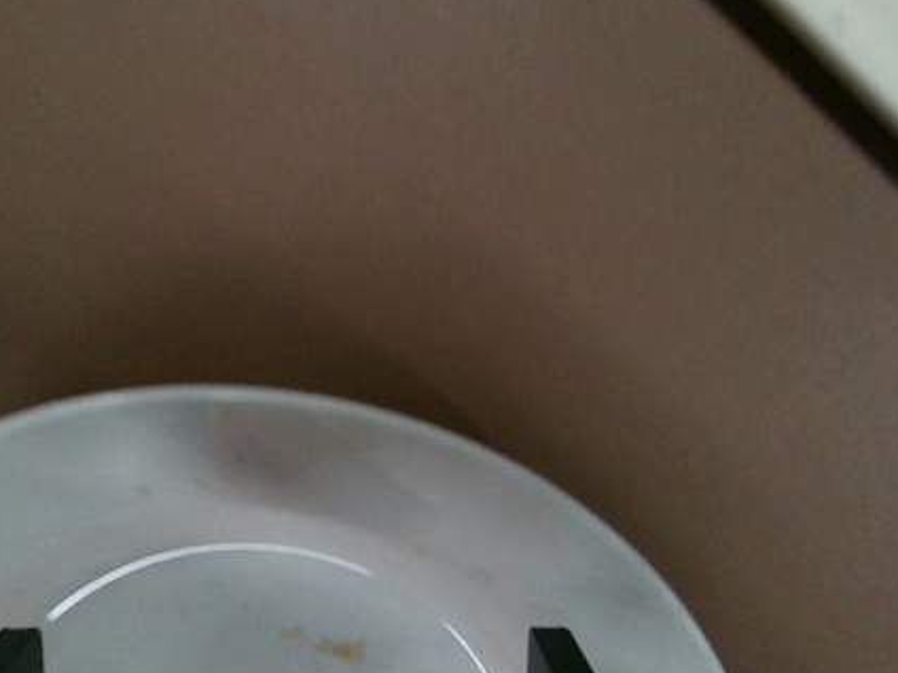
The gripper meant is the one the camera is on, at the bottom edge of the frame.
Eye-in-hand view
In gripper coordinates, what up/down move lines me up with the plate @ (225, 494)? 1.1 in up
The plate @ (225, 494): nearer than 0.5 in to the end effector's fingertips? no
